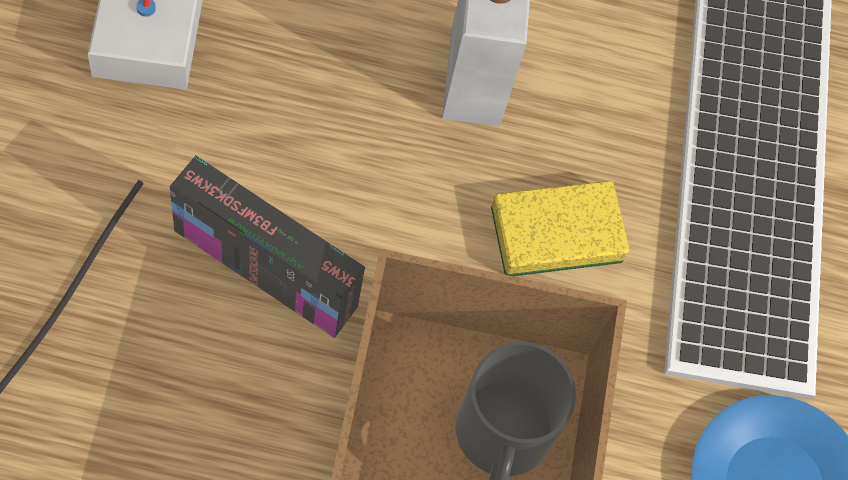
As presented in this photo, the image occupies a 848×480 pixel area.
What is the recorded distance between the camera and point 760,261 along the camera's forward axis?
54.10 inches

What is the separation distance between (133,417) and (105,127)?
269 mm

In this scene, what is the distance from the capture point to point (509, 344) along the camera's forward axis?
4.022ft

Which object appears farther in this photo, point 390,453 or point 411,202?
point 411,202

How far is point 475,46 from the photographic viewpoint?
129.4 cm

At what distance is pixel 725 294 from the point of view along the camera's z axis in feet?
4.466

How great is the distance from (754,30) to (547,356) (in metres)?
0.432

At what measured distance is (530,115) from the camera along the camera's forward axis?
1428 millimetres

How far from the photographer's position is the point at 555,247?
4.424 ft

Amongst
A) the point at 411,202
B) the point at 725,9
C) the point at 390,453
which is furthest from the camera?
the point at 725,9

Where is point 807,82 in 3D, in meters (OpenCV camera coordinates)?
(0.358, -0.147, 1.453)

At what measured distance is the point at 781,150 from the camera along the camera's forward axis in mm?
1421

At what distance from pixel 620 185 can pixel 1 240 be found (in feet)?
1.795

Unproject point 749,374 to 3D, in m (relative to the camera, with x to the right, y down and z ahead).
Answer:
(0.279, 0.115, 1.334)

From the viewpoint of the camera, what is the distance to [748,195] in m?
1.399

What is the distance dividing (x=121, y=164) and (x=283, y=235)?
0.654 feet

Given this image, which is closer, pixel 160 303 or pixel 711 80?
pixel 160 303
